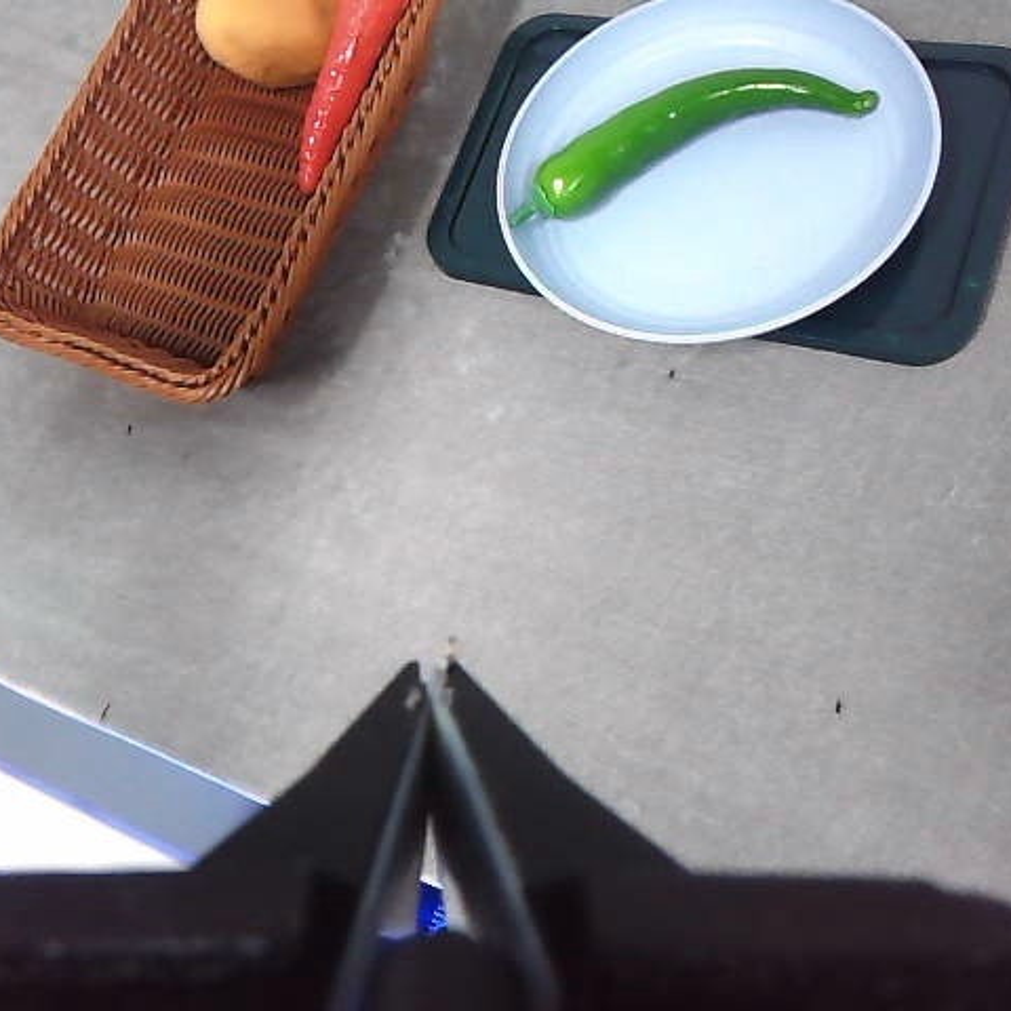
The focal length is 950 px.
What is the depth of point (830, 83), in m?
0.444
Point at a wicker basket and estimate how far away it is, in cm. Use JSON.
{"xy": [154, 253], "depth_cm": 56.2}
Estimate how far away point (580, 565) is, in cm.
43.3
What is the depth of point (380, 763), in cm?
9.8
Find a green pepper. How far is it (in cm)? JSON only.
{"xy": [651, 127], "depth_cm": 45.6}
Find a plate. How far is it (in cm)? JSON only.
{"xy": [763, 220], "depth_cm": 45.0}
